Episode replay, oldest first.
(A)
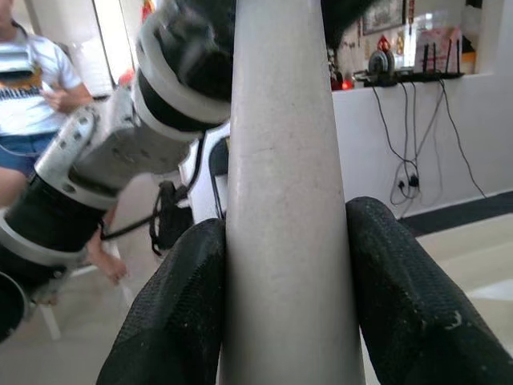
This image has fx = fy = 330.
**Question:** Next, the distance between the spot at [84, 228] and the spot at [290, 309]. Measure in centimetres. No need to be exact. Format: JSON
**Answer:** {"estimate_cm": 22}

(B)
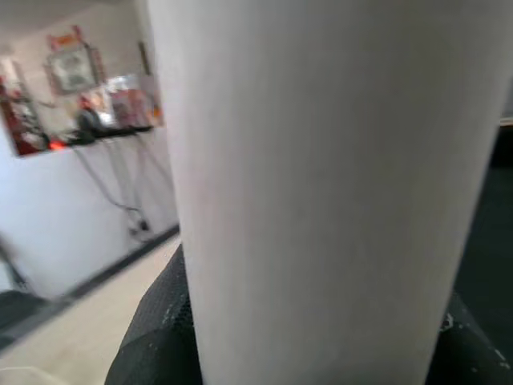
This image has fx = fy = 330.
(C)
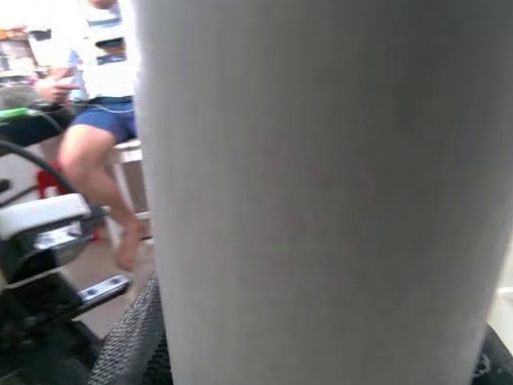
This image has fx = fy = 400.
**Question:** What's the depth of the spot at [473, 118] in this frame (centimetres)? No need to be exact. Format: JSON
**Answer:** {"estimate_cm": 4}

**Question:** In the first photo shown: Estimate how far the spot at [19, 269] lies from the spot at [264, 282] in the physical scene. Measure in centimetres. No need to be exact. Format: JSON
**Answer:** {"estimate_cm": 23}

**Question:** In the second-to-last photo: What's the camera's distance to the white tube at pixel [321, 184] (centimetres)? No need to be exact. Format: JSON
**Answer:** {"estimate_cm": 5}

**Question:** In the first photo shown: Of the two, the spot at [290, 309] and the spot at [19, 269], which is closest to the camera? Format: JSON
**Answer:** {"estimate": "spot at [290, 309]"}

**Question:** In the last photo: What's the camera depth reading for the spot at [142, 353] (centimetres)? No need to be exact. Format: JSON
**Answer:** {"estimate_cm": 6}

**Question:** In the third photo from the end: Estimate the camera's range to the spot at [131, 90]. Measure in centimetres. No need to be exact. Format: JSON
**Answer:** {"estimate_cm": 19}

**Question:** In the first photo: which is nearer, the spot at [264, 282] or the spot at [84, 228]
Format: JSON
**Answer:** {"estimate": "spot at [264, 282]"}

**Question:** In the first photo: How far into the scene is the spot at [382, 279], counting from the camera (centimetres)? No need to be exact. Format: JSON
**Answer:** {"estimate_cm": 6}

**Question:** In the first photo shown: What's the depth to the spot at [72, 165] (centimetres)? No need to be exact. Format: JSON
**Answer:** {"estimate_cm": 22}

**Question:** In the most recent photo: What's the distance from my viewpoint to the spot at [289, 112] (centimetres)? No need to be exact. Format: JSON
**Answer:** {"estimate_cm": 4}

